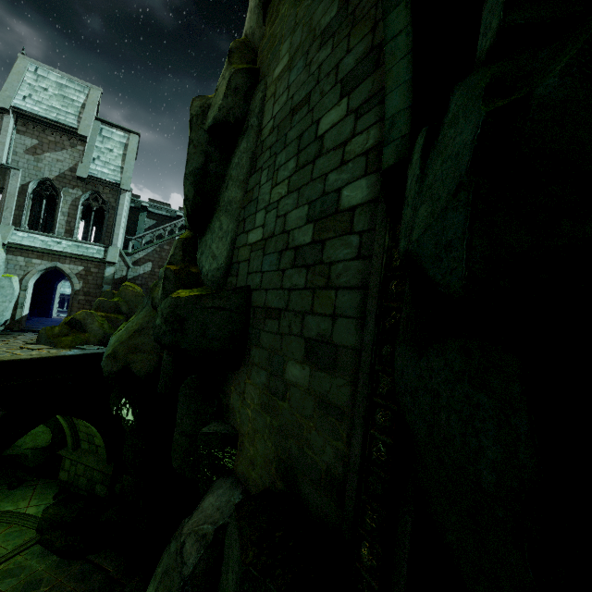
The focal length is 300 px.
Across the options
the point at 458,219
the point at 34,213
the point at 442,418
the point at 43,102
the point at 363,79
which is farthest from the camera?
the point at 34,213

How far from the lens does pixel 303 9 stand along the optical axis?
295 inches

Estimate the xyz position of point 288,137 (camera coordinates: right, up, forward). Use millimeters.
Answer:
(-191, 3854, 7191)

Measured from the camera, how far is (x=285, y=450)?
5363 mm

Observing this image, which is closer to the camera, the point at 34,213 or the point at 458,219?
the point at 458,219

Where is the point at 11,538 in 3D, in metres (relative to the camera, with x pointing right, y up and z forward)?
(-12.79, -10.92, 13.31)

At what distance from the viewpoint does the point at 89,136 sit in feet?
82.7

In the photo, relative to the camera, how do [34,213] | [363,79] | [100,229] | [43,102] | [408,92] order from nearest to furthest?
[408,92] < [363,79] < [43,102] < [34,213] < [100,229]

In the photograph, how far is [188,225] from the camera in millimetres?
12109

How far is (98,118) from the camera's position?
26.4 metres

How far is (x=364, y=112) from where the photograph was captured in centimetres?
481

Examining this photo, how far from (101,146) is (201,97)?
840 inches

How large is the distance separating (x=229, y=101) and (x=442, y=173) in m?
10.1

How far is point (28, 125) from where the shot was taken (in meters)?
22.5

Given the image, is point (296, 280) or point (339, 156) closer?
point (339, 156)

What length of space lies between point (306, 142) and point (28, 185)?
26682 millimetres

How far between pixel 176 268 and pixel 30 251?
17.4 metres

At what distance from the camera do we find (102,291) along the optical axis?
24156 mm

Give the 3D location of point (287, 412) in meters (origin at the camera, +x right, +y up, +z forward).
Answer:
(-0.16, -2.16, 5.50)

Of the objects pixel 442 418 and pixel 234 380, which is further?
pixel 234 380

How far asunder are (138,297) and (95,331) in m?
4.78

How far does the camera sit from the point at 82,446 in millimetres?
16750

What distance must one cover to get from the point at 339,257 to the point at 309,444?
308 centimetres
